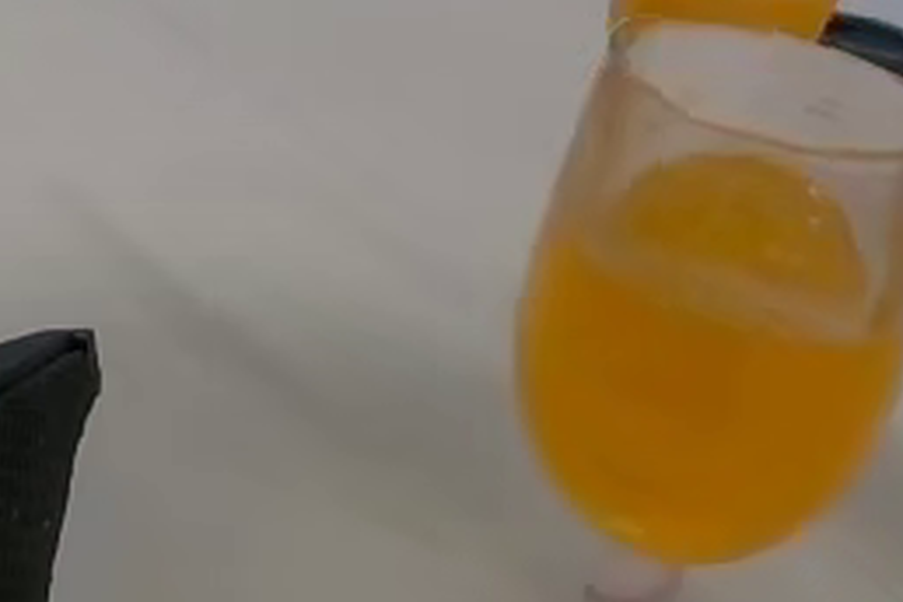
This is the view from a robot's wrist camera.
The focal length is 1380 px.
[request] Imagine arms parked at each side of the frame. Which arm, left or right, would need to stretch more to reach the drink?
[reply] left
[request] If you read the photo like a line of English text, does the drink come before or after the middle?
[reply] after
